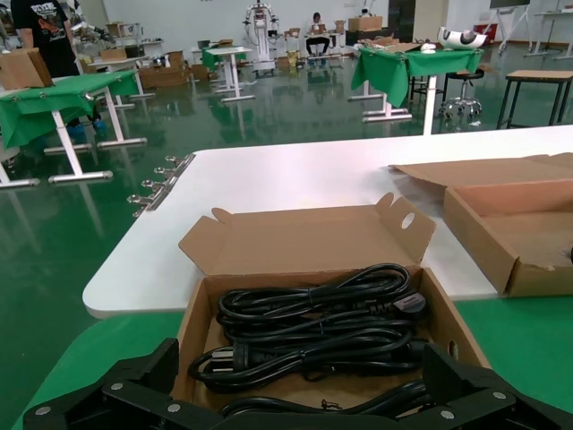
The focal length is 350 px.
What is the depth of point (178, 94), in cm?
611.5
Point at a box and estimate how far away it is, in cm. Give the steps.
Pixel: (364, 22)
Endpoints: (348, 23), (382, 23)
Size in the image = 382 − 348 = 34 px
Actual size ≈ 48.1 cm
Distance from the camera = focal length × actual size ÷ size in the image = 350 × 48.1 ÷ 34 = 495.1 cm
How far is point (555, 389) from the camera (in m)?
0.29
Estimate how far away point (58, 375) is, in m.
0.34
